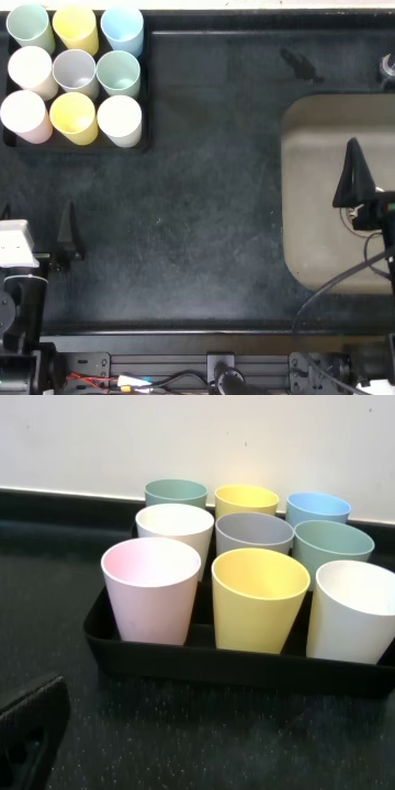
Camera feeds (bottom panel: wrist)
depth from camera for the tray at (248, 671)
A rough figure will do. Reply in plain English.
I'd say 28 cm.
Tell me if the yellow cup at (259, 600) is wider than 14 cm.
No
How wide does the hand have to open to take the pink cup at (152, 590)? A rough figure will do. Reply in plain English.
Maybe 7 cm.
